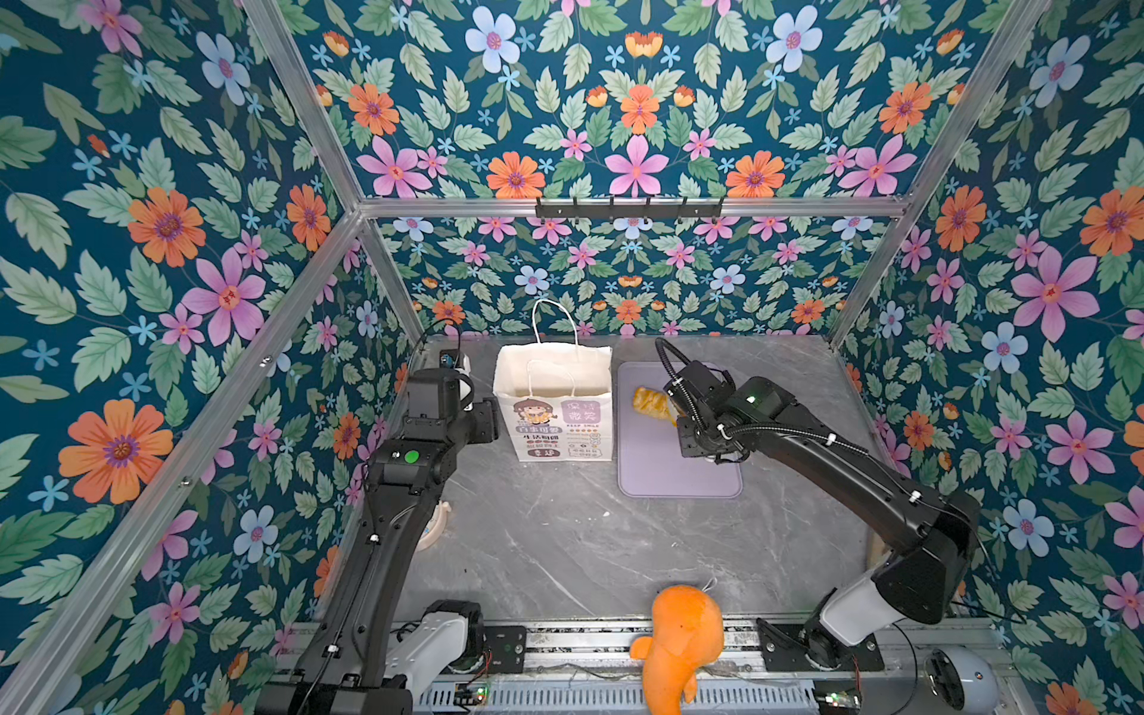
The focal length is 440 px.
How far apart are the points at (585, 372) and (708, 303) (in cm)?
46.7
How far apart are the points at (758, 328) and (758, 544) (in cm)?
61.8
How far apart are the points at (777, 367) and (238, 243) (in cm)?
115.2
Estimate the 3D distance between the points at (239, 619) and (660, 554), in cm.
70.7
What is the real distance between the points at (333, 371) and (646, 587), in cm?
77.3
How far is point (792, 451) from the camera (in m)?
0.500
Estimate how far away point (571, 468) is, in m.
0.982
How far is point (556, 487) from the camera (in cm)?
95.8
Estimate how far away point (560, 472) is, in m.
0.982
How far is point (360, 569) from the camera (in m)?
0.426
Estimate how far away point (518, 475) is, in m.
0.980
